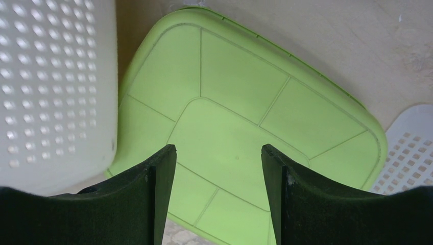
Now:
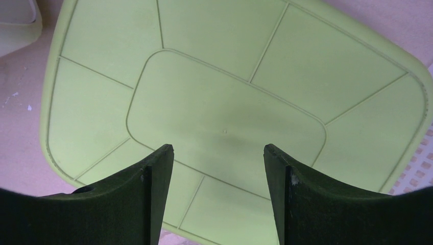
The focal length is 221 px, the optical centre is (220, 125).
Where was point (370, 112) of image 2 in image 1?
[341, 154]
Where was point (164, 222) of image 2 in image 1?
[180, 221]
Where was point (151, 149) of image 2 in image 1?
[182, 166]
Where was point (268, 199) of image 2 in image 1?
[263, 210]
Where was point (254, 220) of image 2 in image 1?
[251, 225]
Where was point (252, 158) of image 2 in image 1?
[255, 179]
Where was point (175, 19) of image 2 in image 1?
[212, 78]
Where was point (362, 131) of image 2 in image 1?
[335, 166]
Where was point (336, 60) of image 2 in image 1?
[320, 117]
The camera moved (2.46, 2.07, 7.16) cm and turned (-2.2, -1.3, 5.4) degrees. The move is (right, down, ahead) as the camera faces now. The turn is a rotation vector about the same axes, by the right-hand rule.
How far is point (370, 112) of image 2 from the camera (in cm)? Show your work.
In image 1: (341, 154)
Lens distortion: small
Without the rotation = (341, 154) rotated by (2.2, 1.3, -5.4) degrees = (349, 134)
Parallax in y = 134 - 112 = 22 px
Pixels from centre = 134 - 125 = 9 px
Depth = (focal length · move down - pixels from centre · move ahead) / parallax = (221 · 2.07 - 9 · 7.16) / 22 = (457.47 - 64.44) / 22 = 393.03 / 22 = 17.9 cm
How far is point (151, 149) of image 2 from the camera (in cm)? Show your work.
In image 1: (182, 166)
Lens distortion: small
Without the rotation = (182, 166) rotated by (2.2, 1.3, -5.4) degrees = (191, 160)
Parallax in x = 191 - 151 = 40 px
Pixels from centre = 191 - 220 = -29 px
Depth = (focal length · move right - pixels from centre · move ahead) / parallax = (221 · 2.46 - (-29) · 7.16) / 40 = (543.66 - (-207.64)) / 40 = 751.3 / 40 = 18.8 cm
